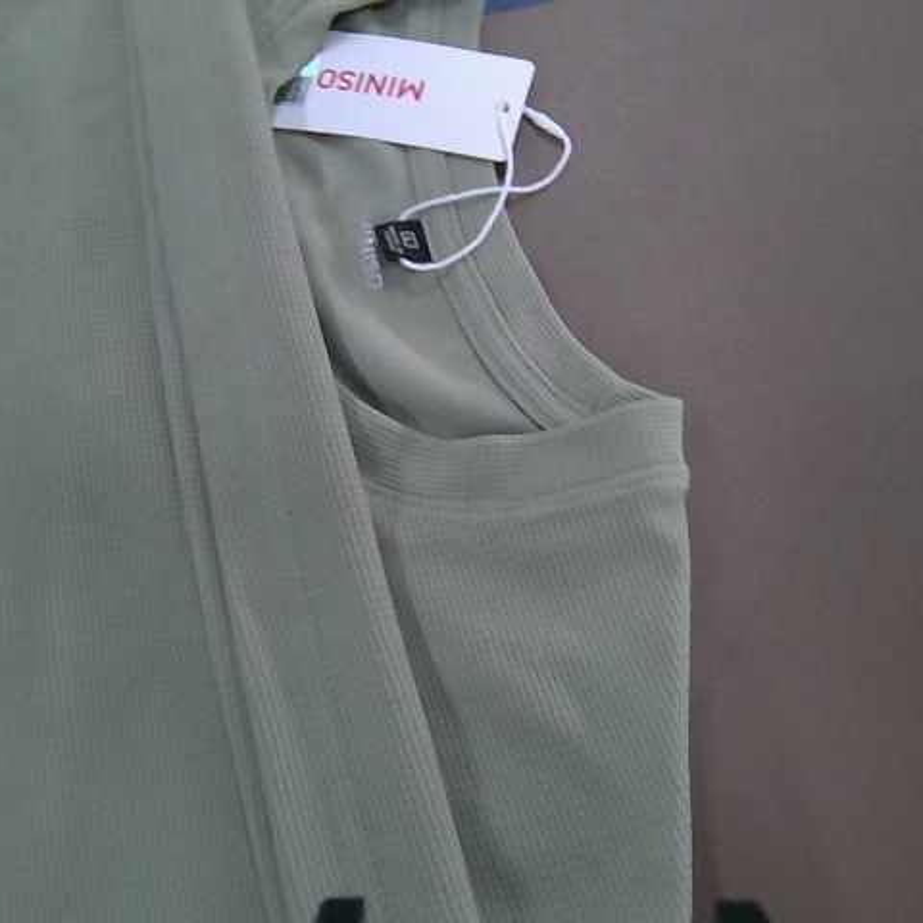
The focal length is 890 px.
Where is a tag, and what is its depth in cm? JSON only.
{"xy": [420, 95], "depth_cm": 28.7}
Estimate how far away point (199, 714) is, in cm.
22.6
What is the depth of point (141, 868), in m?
0.214
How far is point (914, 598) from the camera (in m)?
0.226
